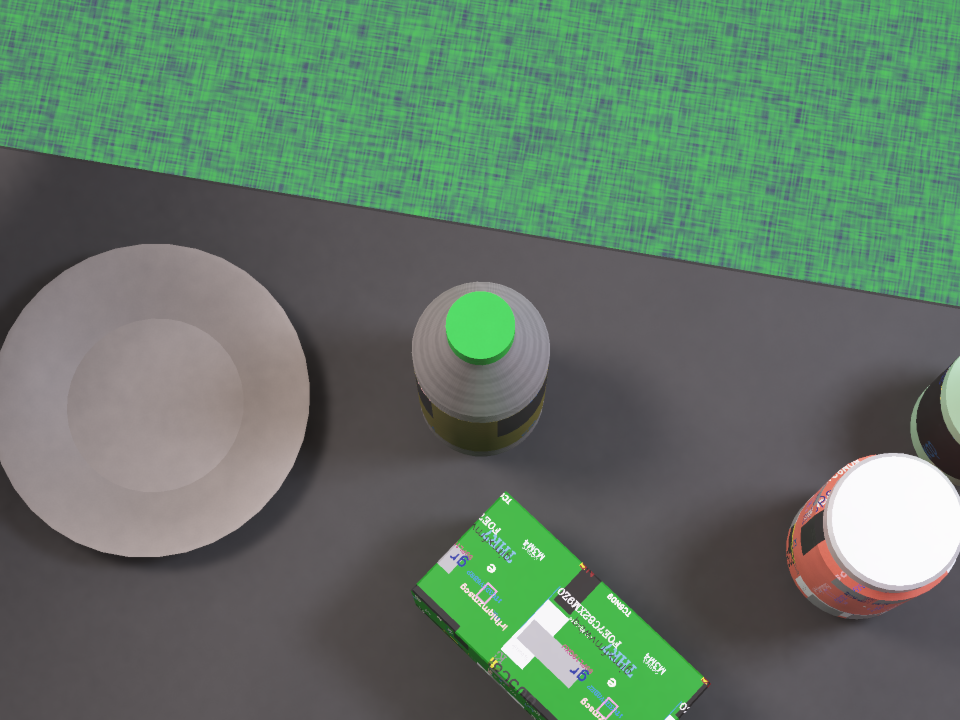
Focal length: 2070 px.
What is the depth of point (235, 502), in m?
1.013
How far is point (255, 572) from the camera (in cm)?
102.2
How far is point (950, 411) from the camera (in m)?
0.953
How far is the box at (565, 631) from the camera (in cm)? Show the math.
Physical span ≈ 6.7 cm
Endpoints: (508, 693), (607, 587)
Span in pixels = √((607 - 508)² + (693 - 587)²) = 145 px
Depth = focal length · physical span / span in pixels = 2070 · 6.7 / 145 = 95.6 cm
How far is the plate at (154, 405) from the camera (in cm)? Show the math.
Physical span ≈ 15.7 cm
Endpoints: (154, 244), (154, 556)
Span in pixels = 556 - 244 = 312 px
Depth = focal length · physical span / span in pixels = 2070 · 15.7 / 312 = 104.2 cm
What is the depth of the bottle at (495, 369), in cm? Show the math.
Physical span ≈ 6.0 cm
Endpoints: (414, 369), (547, 369)
Span in pixels = 547 - 414 = 133 px
Depth = focal length · physical span / span in pixels = 2070 · 6.0 / 133 = 93.4 cm
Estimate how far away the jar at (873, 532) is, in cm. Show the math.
Physical span ≈ 6.6 cm
Endpoints: (842, 469), (907, 600)
Span in pixels = √((907 - 842)² + (600 - 469)²) = 146 px
Depth = focal length · physical span / span in pixels = 2070 · 6.6 / 146 = 93.6 cm
